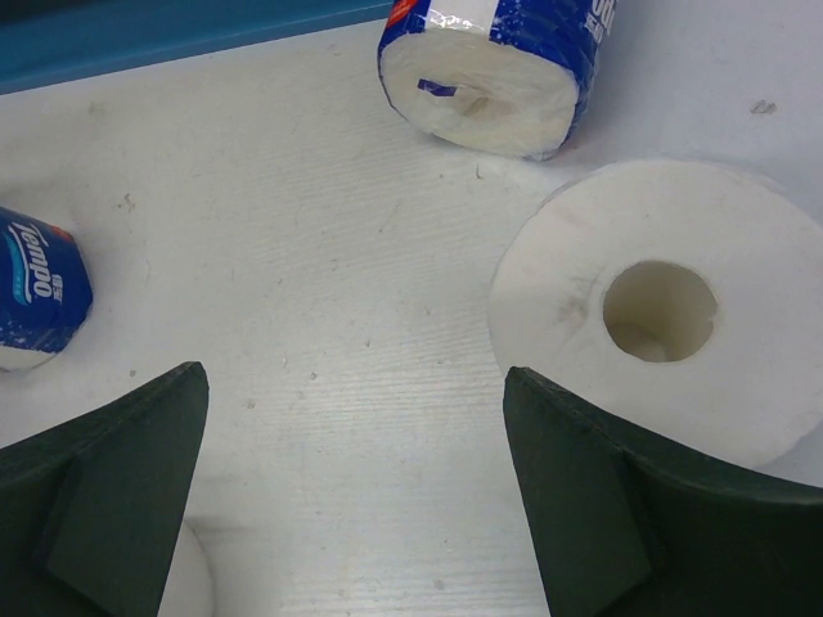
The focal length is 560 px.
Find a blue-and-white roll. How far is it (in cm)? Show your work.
Location: (488, 61)
Endpoints: (382, 79), (592, 79)
Size in the image = 592 - 382 = 210 px
True size: about 9.9 cm
Distance from the camera = focal length * true size / size in the image = 560 * 9.9 / 210 = 26.4 cm
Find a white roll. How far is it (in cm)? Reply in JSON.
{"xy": [677, 305], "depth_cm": 20.7}
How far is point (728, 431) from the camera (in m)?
0.170
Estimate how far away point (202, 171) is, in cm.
39.3
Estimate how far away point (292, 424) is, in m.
0.328
